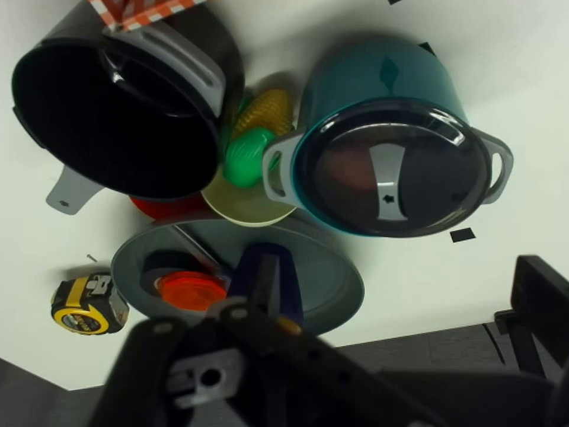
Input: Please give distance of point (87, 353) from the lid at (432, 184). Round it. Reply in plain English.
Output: The lid at (432, 184) lies at a distance from point (87, 353) of about 25 inches.
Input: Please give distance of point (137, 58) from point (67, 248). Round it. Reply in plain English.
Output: Point (67, 248) lies at a distance from point (137, 58) of about 13 inches.
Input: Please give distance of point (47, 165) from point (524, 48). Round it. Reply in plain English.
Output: Point (524, 48) lies at a distance from point (47, 165) of about 15 inches.
